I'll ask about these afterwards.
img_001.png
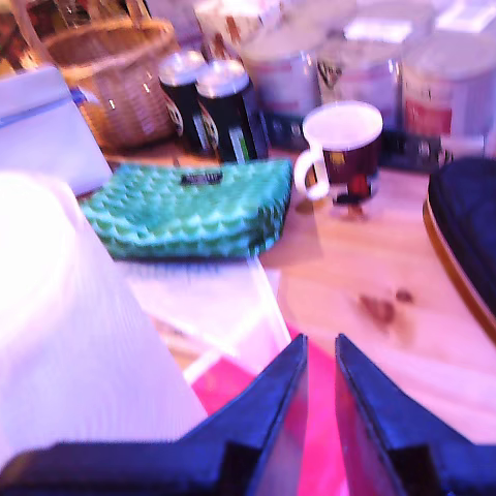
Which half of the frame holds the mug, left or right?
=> Right
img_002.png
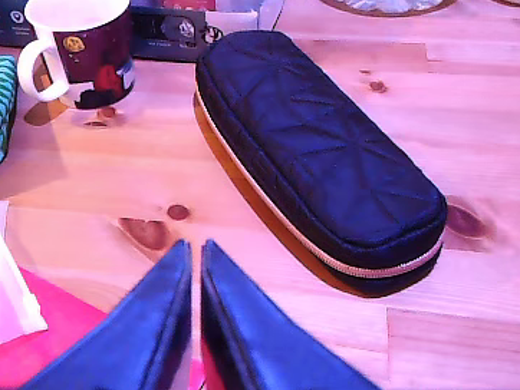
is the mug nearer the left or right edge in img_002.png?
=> Left
